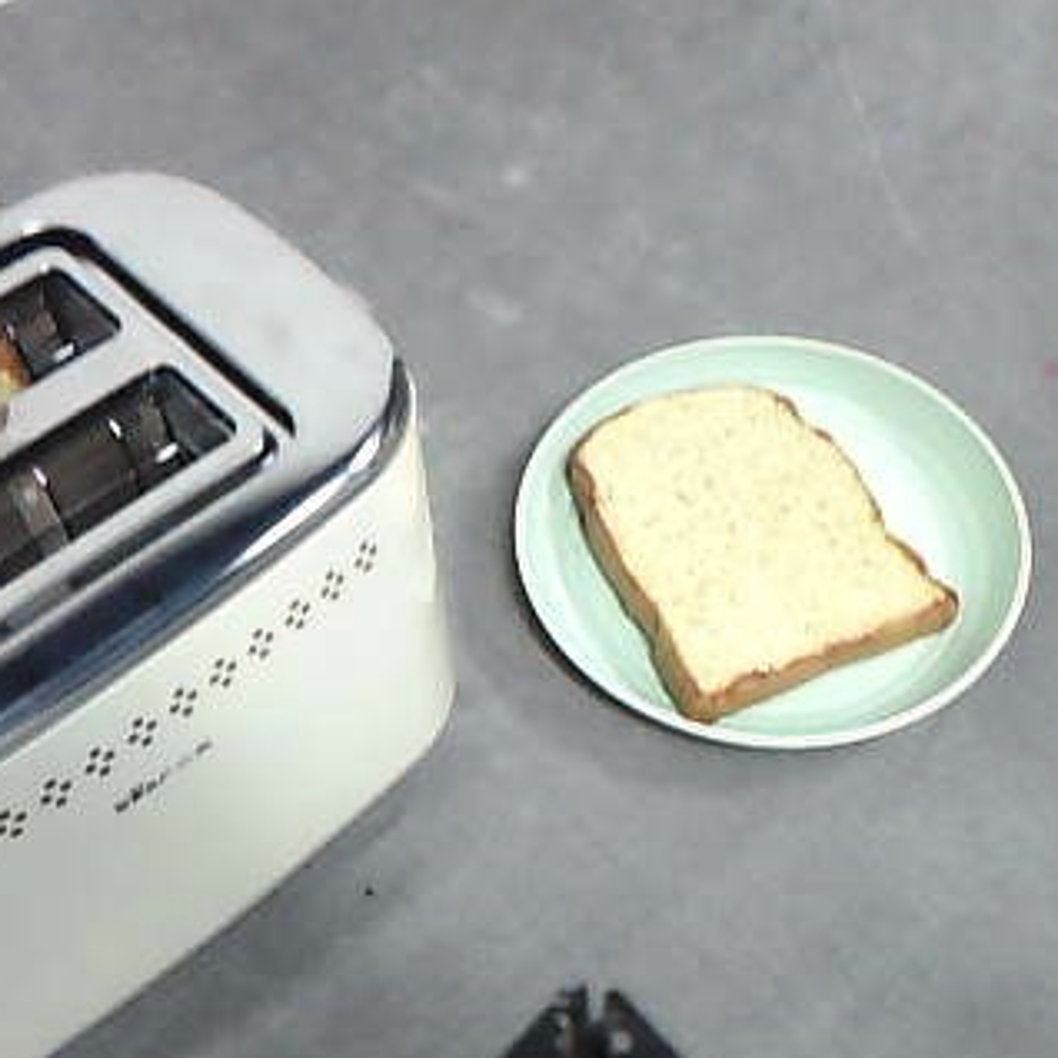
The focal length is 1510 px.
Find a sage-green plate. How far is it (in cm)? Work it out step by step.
Pixel: (953, 467)
Edges: (514, 543), (1029, 543)
Size in the image = 1029 - 514 = 515 px
Physical size ~ 20.7 cm
Depth = focal length * physical size / size in the image = 1510 * 20.7 / 515 = 60.7 cm
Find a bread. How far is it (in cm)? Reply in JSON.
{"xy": [756, 537], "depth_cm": 59.5}
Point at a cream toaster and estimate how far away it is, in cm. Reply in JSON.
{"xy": [68, 770], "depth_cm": 39.4}
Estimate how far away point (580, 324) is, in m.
0.687
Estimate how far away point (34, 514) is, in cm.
42.3
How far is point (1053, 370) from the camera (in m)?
0.671
